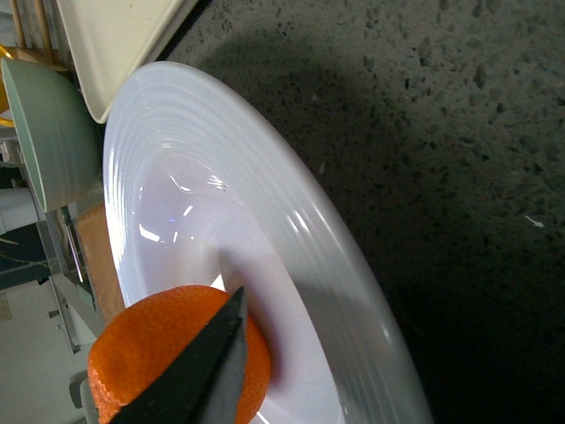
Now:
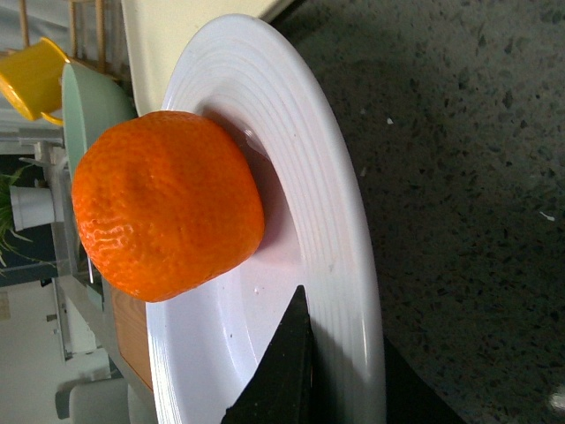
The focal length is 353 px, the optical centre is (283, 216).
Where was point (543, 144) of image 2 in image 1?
[526, 132]
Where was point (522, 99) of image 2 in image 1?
[496, 76]
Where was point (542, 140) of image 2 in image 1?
[524, 127]
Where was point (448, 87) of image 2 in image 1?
[408, 65]
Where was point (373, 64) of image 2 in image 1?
[320, 40]
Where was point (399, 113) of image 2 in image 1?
[354, 98]
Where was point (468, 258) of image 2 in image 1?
[445, 268]
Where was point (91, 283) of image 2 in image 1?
[80, 282]
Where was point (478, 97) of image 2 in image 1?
[444, 75]
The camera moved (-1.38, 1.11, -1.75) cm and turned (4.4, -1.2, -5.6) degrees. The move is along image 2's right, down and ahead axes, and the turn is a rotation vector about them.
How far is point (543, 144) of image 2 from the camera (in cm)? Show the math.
Match in image 1: (526, 132)
Lens distortion: small
With the camera's turn undone = (526, 132) rotated by (-4.4, 1.2, 5.6) degrees = (540, 183)
Parallax in y = 183 − 144 = 39 px
Pixels from centre = 183 − 216 = -33 px
Depth = (focal length × move down − pixels from centre × move ahead) ÷ parallax = (353 × 1.11 − (-33) × (-1.75)) ÷ 39 = (391.83 − 57.75) ÷ 39 = 334.08 ÷ 39 = 8.6 cm
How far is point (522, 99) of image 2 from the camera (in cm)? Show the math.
Match in image 1: (496, 76)
Lens distortion: small
With the camera's turn undone = (496, 76) rotated by (-4.4, 1.2, 5.6) degrees = (512, 126)
Parallax in y = 126 − 99 = 27 px
Pixels from centre = 126 − 216 = -90 px
Depth = (focal length × move down − pixels from centre × move ahead) ÷ parallax = (353 × 1.11 − (-90) × (-1.75)) ÷ 27 = (391.83 − 157.5) ÷ 27 = 234.33 ÷ 27 = 8.7 cm
